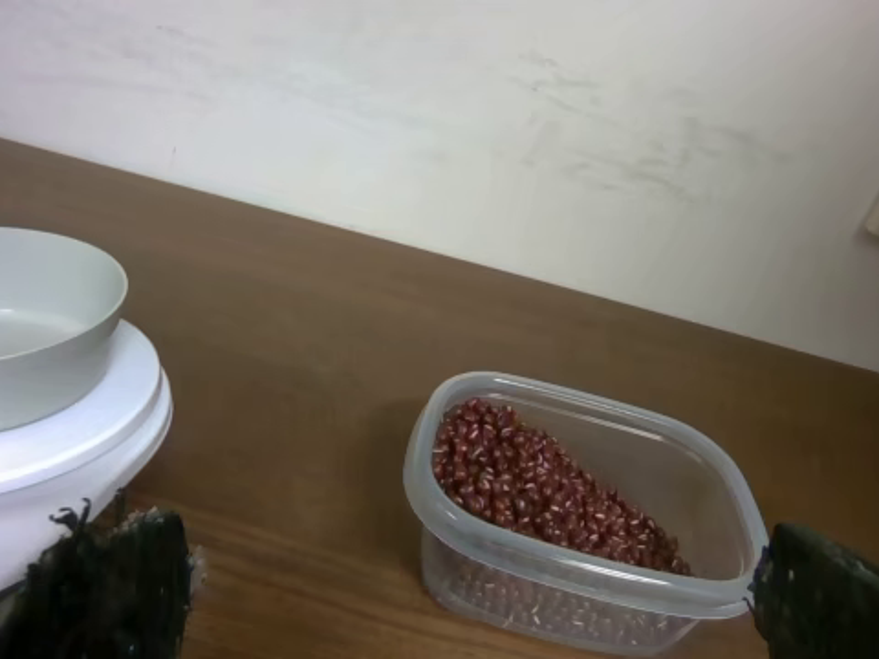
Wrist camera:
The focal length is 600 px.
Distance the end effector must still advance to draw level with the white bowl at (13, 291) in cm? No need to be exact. 21
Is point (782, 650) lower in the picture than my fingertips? yes
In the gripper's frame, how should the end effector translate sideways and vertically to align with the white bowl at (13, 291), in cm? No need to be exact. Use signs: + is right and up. (-25, -4)
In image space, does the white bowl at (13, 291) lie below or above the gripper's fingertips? above
